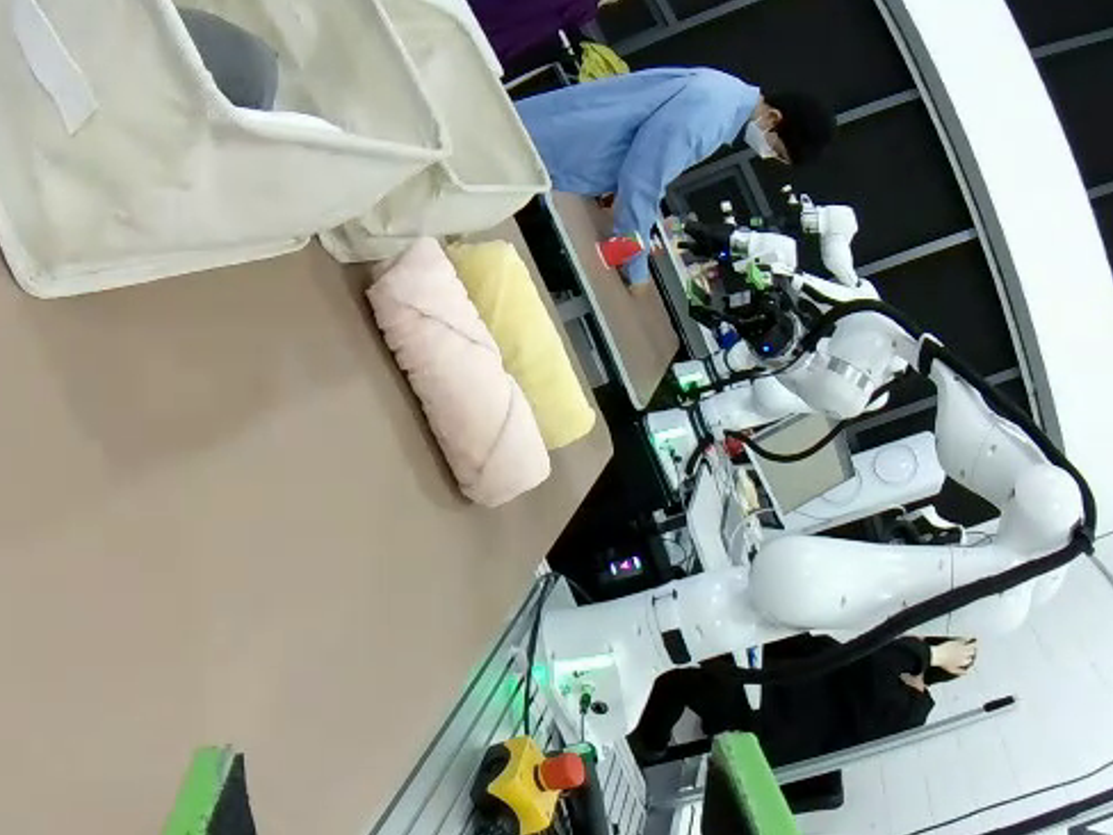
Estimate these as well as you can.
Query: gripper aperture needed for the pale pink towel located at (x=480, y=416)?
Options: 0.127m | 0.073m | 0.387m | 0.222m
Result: 0.073m
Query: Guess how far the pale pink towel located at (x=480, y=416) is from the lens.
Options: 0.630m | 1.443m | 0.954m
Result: 0.630m
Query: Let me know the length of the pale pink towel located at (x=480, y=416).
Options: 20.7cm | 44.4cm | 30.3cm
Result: 20.7cm
